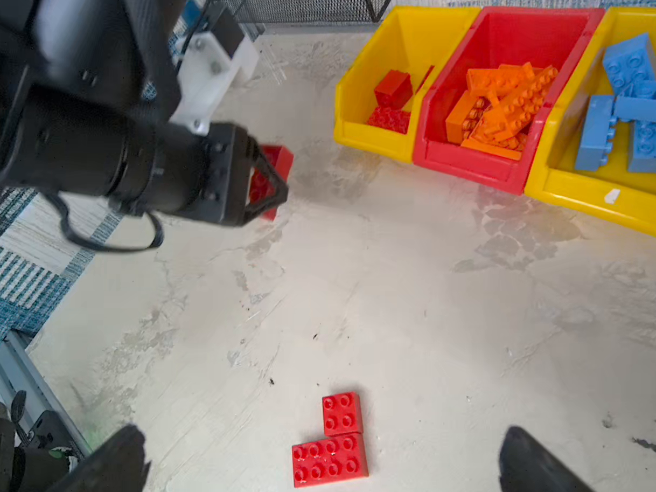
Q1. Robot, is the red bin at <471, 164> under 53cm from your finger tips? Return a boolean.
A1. True

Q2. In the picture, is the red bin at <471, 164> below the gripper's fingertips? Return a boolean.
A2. False

